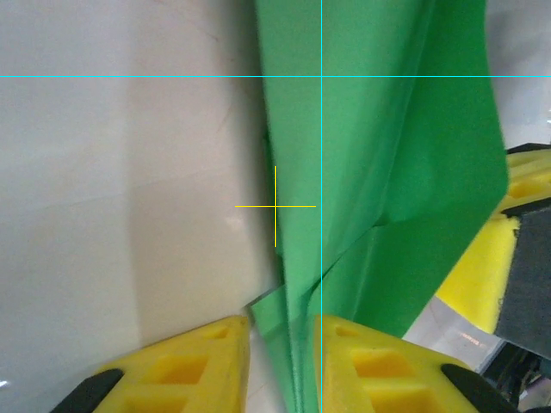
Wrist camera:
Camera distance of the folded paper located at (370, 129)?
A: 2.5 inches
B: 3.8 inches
B
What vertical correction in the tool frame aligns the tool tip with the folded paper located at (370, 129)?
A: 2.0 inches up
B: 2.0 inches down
A
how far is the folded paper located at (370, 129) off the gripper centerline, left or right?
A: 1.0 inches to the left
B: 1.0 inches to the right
B
